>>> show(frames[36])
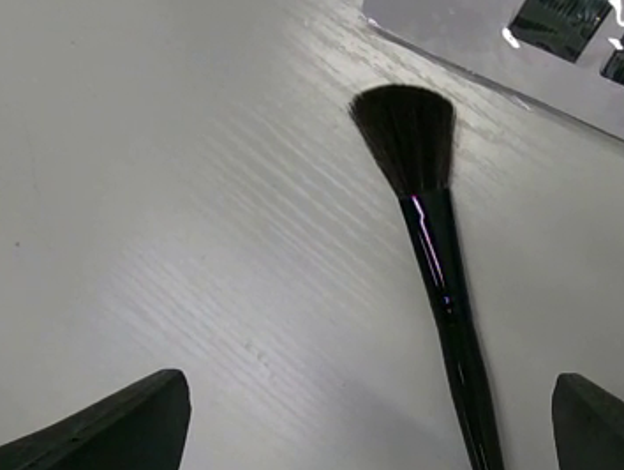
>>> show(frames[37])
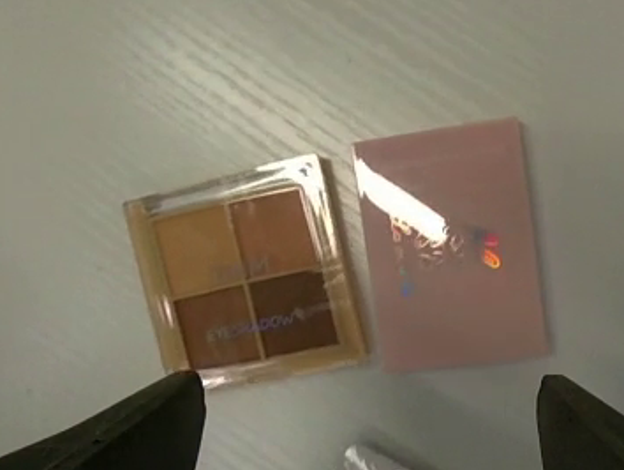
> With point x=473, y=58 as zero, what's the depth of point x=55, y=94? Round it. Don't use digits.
four centimetres
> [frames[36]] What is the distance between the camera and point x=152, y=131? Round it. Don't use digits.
twenty-three centimetres
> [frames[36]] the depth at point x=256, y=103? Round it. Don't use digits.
twenty-two centimetres
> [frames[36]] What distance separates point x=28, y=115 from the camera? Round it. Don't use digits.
twenty-five centimetres
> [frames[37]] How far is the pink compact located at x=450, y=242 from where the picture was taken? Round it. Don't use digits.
twenty-one centimetres
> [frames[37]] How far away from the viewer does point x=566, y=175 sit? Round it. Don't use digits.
twenty-one centimetres
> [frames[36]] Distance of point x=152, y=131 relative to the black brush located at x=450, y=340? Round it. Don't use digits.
twelve centimetres
